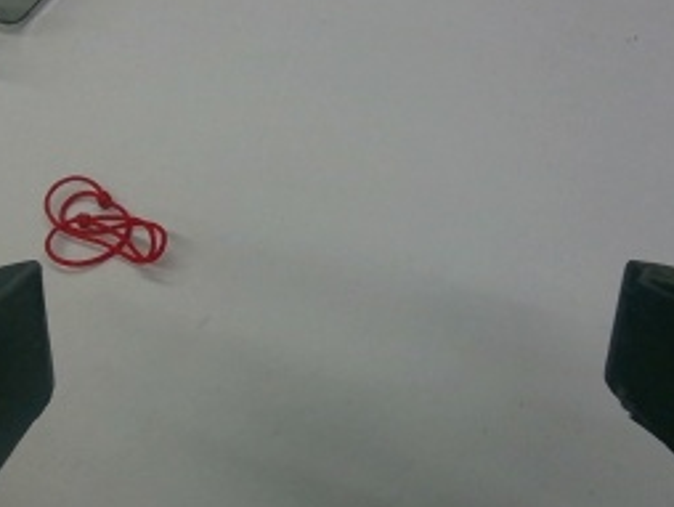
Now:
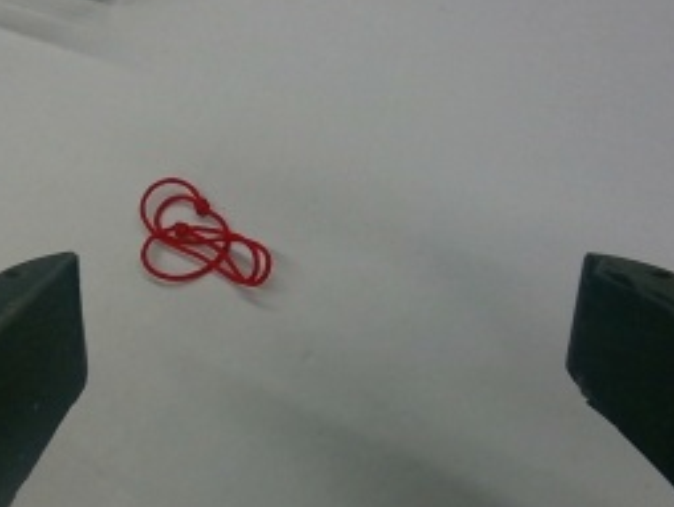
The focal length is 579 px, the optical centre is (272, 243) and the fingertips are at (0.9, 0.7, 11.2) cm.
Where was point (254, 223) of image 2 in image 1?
[153, 208]
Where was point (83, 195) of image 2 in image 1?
out of view
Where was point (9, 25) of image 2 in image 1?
out of view
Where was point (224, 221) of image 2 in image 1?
[124, 209]
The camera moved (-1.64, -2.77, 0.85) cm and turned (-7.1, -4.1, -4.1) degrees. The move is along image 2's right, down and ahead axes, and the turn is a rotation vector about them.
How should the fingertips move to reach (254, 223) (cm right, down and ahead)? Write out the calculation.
Match in image 1: (153, 208)
Lens distortion: small
With the camera's turn undone = (153, 208) rotated by (7.1, 4.1, 4.1) degrees = (199, 129)
Parallax in y = 129 - 223 = -94 px
Pixels from centre = 129 - 243 = -114 px
Depth = (focal length * move down - pixels from centre * move ahead) / parallax = (579 * (-2.77) - (-114) * 0.85) / (-94) = (-1603.83 - (-96.9)) / (-94) = -1506.93 / (-94) = 16.0 cm
Right of the camera = (x - centre x) * depth / focal length = (254 - 272) * 16.0 / 579 = -0.5 cm
Down from the camera = (y - centre y) * depth / focal length = (223 - 243) * 16.0 / 579 = -0.6 cm
From the fingertips = (right, down, depth) - fingertips = (-0.5, -0.6, 16.0) - (0.9, 0.7, 11.2) = (-1.4, -1.3, 4.8) cm
Would the fingertips close on that exact spot? no
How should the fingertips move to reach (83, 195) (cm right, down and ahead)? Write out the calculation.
Match in image 1: out of view, so can't triangulate
Depth by eye: about 17.4 cm
Right of the camera = (x - centre x) * depth / focal length = (83 - 272) * 17.4 / 579 = -5.7 cm
Down from the camera = (y - centre y) * depth / focal length = (195 - 243) * 17.4 / 579 = -1.4 cm
From the fingertips = (right, down, depth) - fingertips = (-5.7, -1.4, 17.4) - (0.9, 0.7, 11.2) = (-6.6, -2.1, 6.2) cm
Would the fingertips close on that exact spot? no
